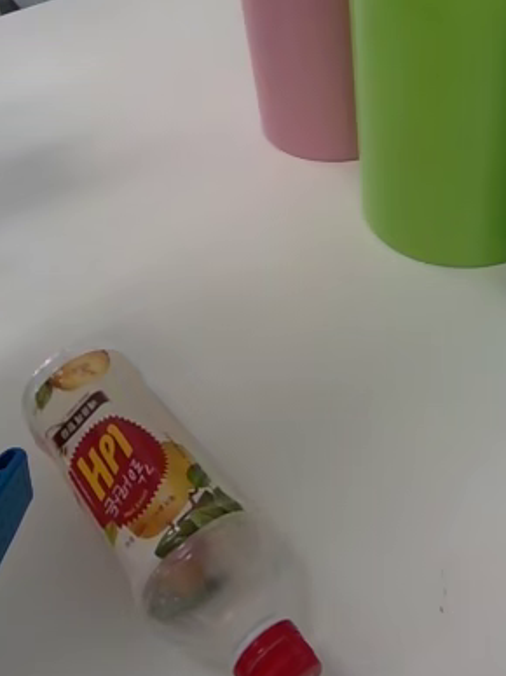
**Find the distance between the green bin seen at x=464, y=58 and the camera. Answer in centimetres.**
about 38 centimetres

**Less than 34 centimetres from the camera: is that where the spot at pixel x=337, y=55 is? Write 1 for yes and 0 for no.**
0

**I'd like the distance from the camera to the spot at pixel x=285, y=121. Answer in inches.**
about 23 inches

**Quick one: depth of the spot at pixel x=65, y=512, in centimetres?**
about 40 centimetres

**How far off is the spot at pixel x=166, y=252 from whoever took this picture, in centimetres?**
about 54 centimetres

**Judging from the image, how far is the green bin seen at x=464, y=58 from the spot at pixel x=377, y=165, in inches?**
about 4 inches

